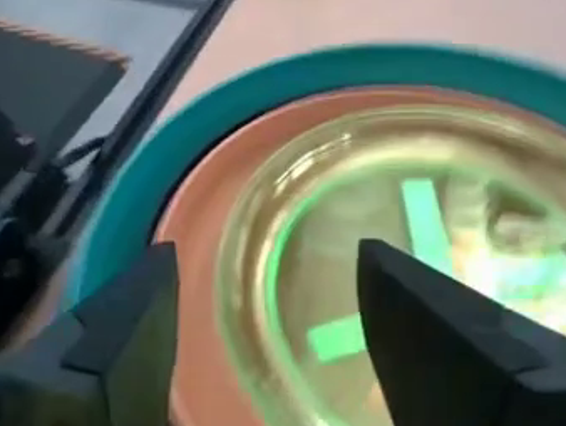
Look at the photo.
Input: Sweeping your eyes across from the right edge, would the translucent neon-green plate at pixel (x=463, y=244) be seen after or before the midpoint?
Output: before
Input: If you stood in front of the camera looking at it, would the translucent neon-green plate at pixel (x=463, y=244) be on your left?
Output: yes
